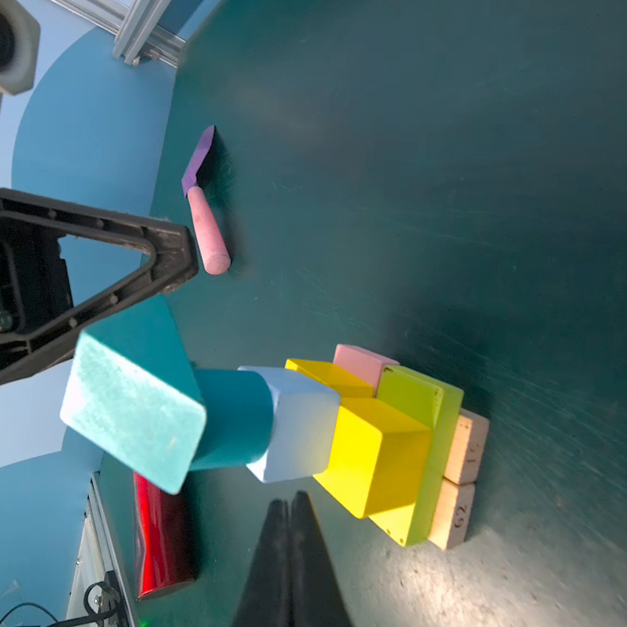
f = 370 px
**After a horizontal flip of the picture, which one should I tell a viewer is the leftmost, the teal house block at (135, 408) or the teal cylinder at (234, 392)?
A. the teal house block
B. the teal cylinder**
B.

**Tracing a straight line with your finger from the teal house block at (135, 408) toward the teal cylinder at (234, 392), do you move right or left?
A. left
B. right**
B.

